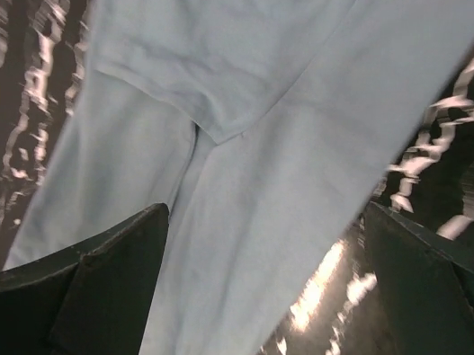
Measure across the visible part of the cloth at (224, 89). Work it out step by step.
Actual size ≈ 25.8 cm
Endpoints: (96, 3), (373, 189)
Size in the image = √((373 - 96)² + (189 - 3)²) = 334 px
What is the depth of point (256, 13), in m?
0.245
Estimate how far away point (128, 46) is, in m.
0.267
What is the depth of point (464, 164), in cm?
22.5
